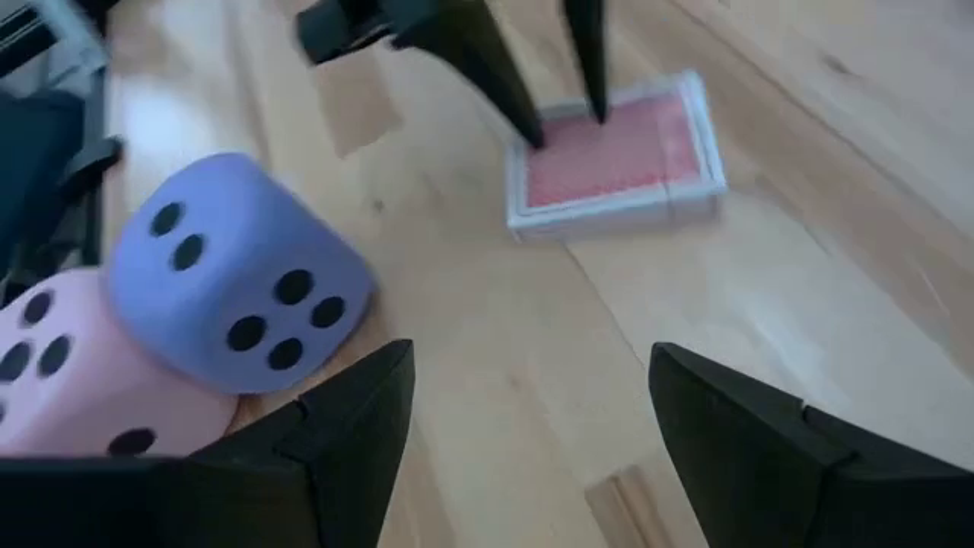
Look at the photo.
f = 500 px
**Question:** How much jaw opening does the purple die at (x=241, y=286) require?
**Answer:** 10.1 centimeters

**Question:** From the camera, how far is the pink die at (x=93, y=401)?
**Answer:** 18.6 centimeters

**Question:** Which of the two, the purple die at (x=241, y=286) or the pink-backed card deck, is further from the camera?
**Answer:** The pink-backed card deck

